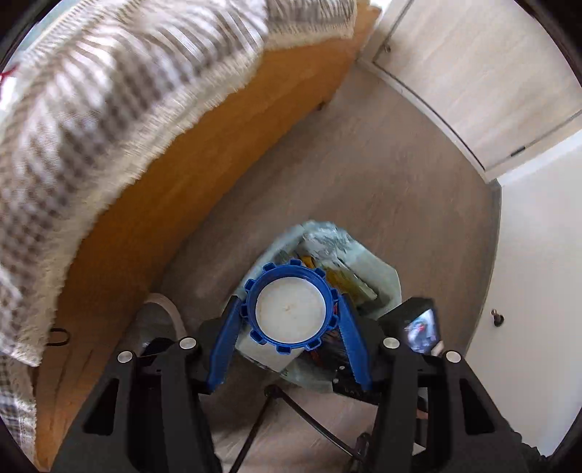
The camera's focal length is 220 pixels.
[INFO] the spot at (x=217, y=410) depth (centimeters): 44.0
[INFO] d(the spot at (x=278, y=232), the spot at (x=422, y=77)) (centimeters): 96.5
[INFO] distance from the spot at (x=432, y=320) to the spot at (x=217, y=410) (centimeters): 54.0
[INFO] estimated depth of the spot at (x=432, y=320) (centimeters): 20.7
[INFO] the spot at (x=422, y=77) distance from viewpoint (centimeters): 65.6
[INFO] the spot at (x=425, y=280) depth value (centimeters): 61.2
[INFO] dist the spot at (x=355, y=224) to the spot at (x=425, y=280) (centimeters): 30.2
